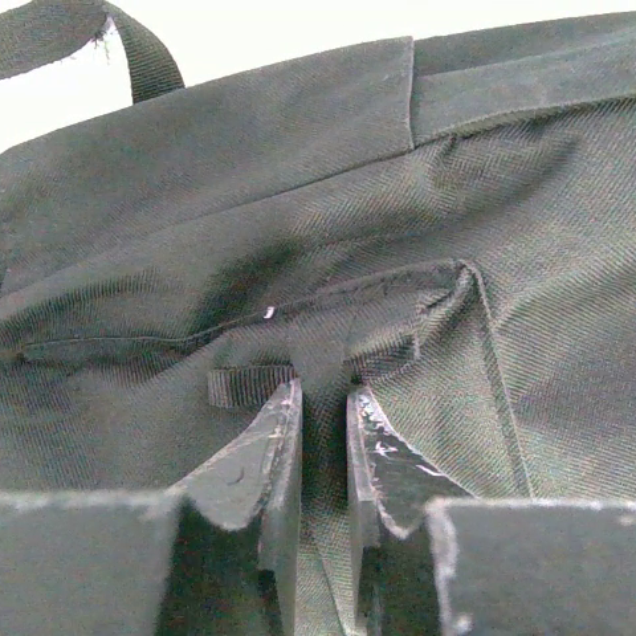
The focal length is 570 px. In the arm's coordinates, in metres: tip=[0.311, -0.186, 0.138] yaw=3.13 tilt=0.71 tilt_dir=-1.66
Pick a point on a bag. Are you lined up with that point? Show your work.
Bag: at (537, 225)
Where the gripper would land, going straight down: (326, 393)
Offset right in the image ≈ 0.057 m
Offset up in the image ≈ 0.045 m
Image right, in the arm's axes = (cos(yaw), sin(yaw)) = (cos(3.13), sin(3.13)) = (-1.000, 0.012)
Image up, in the arm's axes = (-sin(yaw), cos(yaw)) = (-0.012, -1.000)
Move = offset right · image right + offset up · image up = 0.057 · (-1.000, 0.012) + 0.045 · (-0.012, -1.000) = (-0.058, -0.044) m
New position = tip + move = (0.311, -0.186) + (-0.058, -0.044) = (0.253, -0.230) m
Distance to move = √((-0.058)² + (-0.044)²) = 0.073 m
Lined up (within 0.02 m)? 0.073 ≥ 0.02, so no
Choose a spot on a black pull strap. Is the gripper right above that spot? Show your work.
Black pull strap: at (15, 43)
Where the gripper would land, going straight down: (326, 393)
Offset right in the image ≈ -0.128 m
Offset up in the image ≈ 0.122 m
Image right, in the arm's axes = (cos(yaw), sin(yaw)) = (cos(3.13), sin(3.13)) = (-1.000, 0.012)
Image up, in the arm's axes = (-sin(yaw), cos(yaw)) = (-0.012, -1.000)
Move = offset right · image right + offset up · image up = -0.128 · (-1.000, 0.012) + 0.122 · (-0.012, -1.000) = (0.127, -0.124) m
New position = tip + move = (0.311, -0.186) + (0.127, -0.124) = (0.438, -0.310) m
Distance to move = √(0.127² + (-0.124)²) = 0.177 m
Lined up (within 0.02 m)? 0.177 ≥ 0.02, so no
